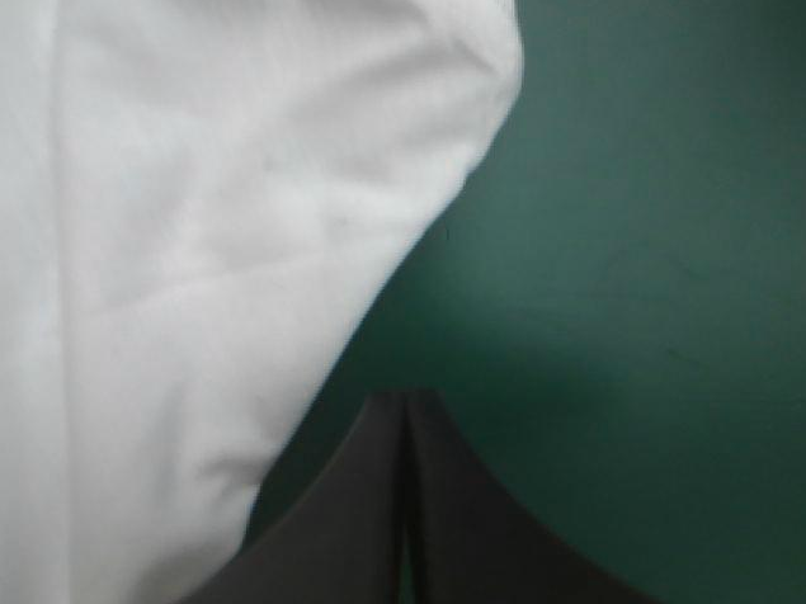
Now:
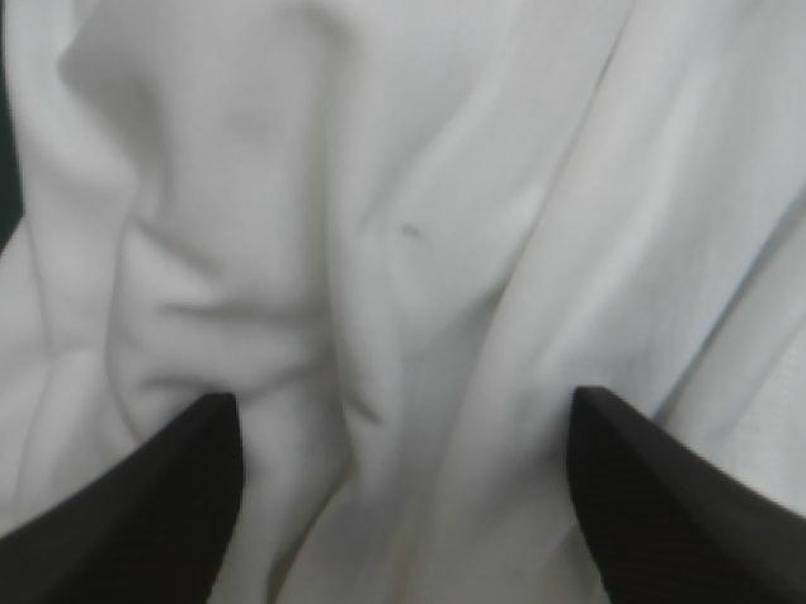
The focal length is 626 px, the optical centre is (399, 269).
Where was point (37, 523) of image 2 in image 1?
on the gripper
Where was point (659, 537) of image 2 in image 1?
on the gripper
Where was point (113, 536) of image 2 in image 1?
on the gripper
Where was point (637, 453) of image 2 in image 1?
on the gripper
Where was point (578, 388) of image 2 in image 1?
on the gripper
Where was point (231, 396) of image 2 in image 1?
on the gripper
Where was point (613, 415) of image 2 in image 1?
on the gripper
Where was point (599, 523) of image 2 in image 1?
on the gripper
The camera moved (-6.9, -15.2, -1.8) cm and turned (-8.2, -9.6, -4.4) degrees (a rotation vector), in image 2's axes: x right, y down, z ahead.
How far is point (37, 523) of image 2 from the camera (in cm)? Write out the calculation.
Same point in image 1: it moves with the camera, so can't triangulate
Estimated depth ≈ 7.6 cm
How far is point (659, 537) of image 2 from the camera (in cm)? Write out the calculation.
Same point in image 1: it moves with the camera, so can't triangulate
Estimated depth ≈ 8.3 cm
